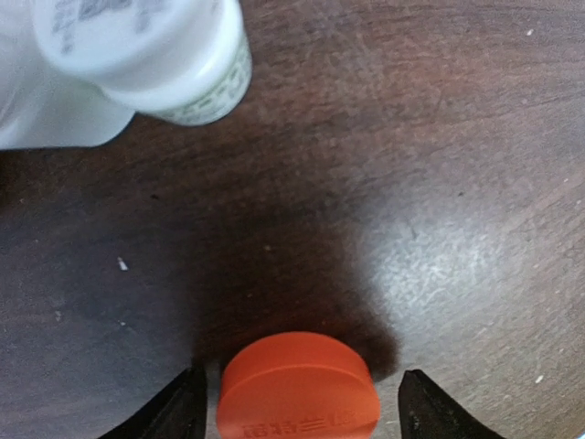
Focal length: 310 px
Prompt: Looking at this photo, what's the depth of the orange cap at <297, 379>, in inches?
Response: 3.0

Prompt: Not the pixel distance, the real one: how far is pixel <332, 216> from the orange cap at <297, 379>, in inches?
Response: 1.8

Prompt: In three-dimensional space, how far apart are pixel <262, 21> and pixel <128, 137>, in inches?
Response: 1.9

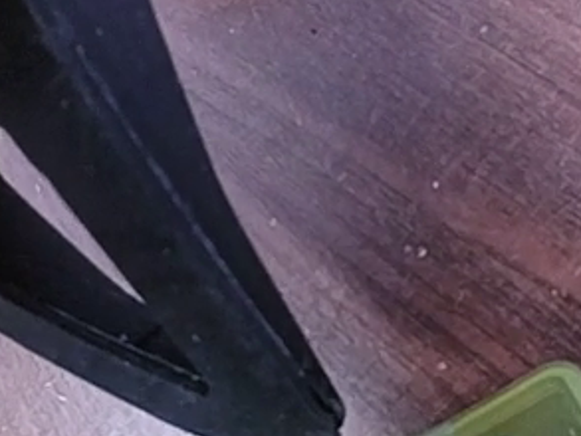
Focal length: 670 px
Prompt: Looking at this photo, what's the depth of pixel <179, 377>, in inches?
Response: 3.4

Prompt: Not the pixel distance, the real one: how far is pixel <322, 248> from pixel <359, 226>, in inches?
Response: 0.4

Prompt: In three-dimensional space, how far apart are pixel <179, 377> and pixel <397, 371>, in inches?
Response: 2.0

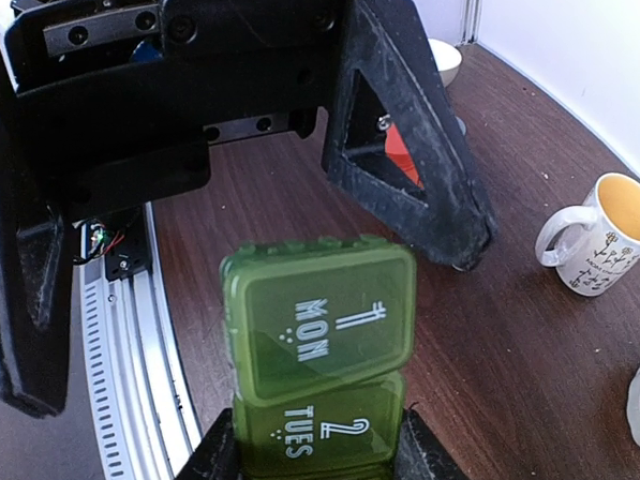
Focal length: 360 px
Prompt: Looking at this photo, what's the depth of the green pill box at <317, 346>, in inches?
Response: 2.8

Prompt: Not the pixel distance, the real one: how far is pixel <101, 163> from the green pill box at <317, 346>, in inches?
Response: 3.1

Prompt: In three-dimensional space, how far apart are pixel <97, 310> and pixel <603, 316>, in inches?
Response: 24.2

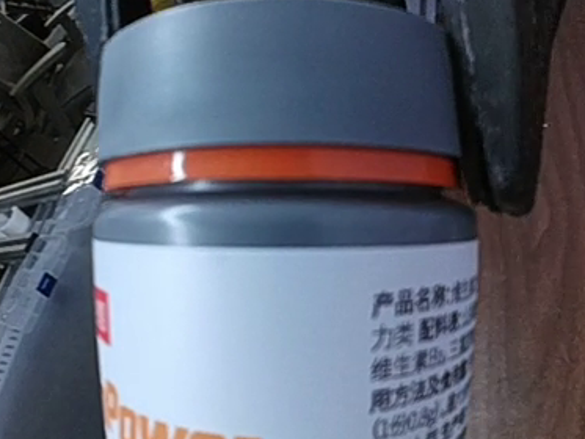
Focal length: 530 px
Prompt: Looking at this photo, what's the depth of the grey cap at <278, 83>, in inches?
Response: 1.9

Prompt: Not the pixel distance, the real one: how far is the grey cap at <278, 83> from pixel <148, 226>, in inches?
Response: 0.7

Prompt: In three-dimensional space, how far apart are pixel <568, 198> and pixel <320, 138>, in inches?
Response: 14.4

